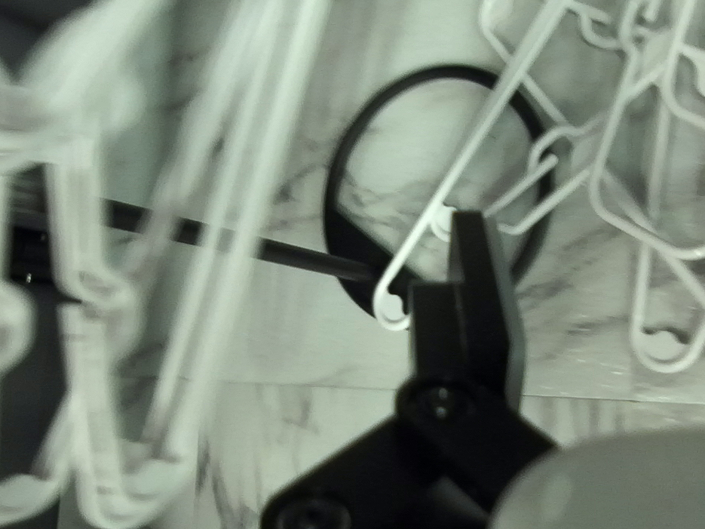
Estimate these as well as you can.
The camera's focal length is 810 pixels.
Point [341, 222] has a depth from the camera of 53 centimeters.
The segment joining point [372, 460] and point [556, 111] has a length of 36 centimeters.
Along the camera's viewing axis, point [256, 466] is 55 centimeters out.
